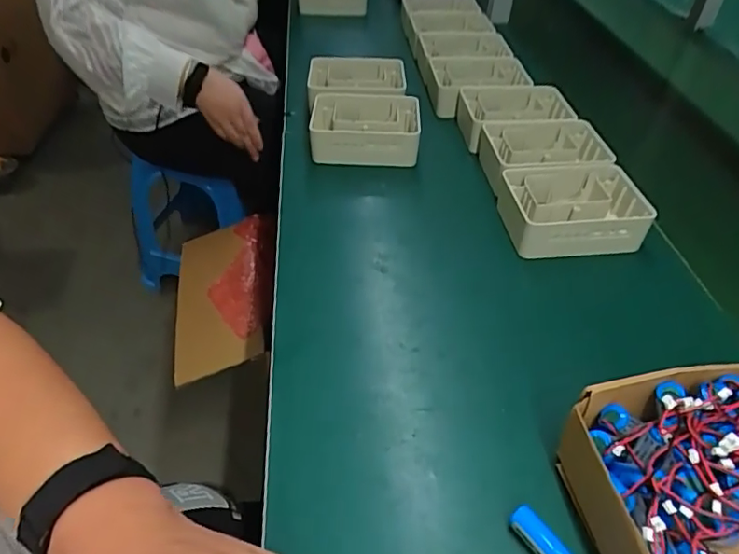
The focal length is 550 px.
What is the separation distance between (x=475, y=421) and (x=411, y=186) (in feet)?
1.181

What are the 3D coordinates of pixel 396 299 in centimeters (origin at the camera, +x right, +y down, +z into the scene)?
(2.7, 2.3, 54.8)

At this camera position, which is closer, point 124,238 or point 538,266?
point 538,266

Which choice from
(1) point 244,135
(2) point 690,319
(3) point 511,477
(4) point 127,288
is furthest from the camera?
(4) point 127,288

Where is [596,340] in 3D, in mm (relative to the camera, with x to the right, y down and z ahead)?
(224, 63, 539)

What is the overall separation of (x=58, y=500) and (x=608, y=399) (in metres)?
0.349

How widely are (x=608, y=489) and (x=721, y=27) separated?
46.13 inches

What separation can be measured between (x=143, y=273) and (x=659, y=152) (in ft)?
4.582

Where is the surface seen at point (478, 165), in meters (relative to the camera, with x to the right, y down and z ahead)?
(0.146, -0.150, 0.734)

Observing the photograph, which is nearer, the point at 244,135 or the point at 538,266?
the point at 538,266

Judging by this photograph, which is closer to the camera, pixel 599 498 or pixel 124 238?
pixel 599 498

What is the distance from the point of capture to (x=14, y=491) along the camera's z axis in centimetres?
34.5

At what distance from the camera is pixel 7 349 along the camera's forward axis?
0.380 metres

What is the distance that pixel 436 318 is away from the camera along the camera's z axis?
0.525 meters

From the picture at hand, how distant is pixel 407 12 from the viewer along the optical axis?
1.061 meters

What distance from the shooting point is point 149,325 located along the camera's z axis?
1.542 meters

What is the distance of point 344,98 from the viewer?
0.754 metres

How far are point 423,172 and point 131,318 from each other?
1173 mm

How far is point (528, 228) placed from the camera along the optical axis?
564 mm

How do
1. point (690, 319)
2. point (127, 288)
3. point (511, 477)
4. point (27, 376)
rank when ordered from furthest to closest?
point (127, 288) → point (690, 319) → point (511, 477) → point (27, 376)

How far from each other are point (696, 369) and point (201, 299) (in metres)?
0.979

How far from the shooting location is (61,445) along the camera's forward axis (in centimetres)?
35.0

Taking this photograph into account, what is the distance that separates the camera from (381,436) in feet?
1.422
